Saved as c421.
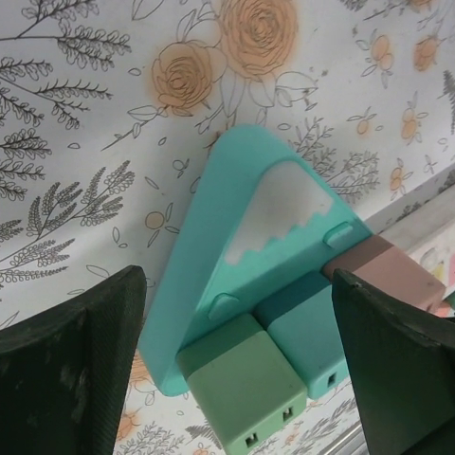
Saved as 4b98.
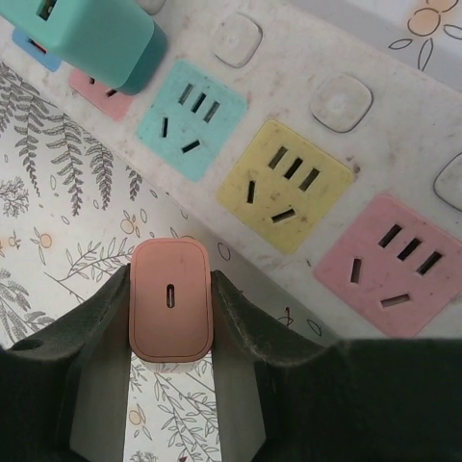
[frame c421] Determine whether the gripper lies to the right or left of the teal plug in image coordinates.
Left.
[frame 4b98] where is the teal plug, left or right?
Left.
